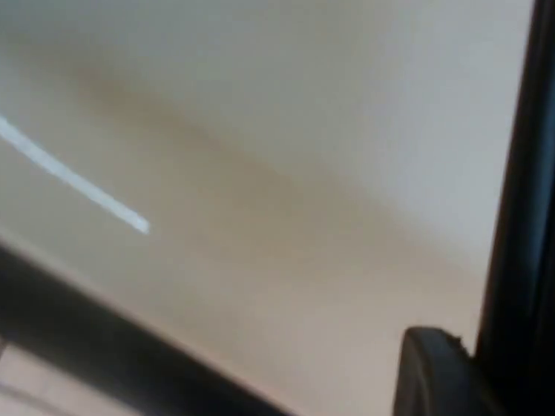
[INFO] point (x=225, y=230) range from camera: 6 inches
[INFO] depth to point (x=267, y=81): 6 inches
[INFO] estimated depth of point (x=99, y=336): 7 inches
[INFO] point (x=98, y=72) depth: 6 inches
